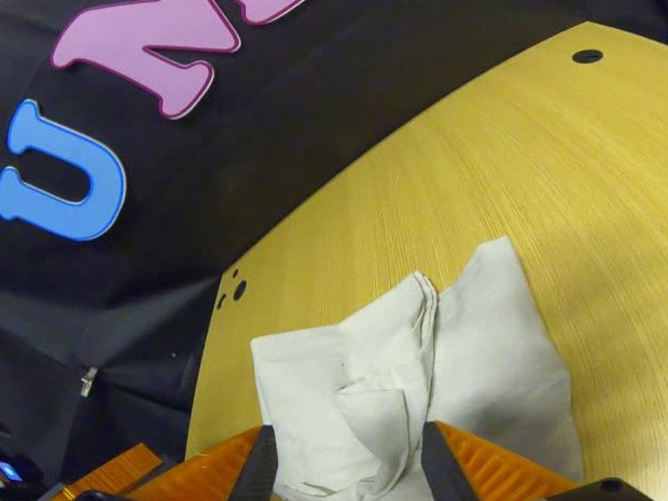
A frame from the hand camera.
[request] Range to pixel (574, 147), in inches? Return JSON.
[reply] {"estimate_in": 12.2}
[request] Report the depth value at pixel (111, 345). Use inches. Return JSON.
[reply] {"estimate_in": 34.6}
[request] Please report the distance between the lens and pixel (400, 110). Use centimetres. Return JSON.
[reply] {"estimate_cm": 59.6}
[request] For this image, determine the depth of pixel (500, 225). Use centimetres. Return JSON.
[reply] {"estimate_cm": 33.7}
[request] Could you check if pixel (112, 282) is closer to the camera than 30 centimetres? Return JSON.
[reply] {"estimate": false}
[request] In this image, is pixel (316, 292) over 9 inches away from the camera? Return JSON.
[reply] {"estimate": true}
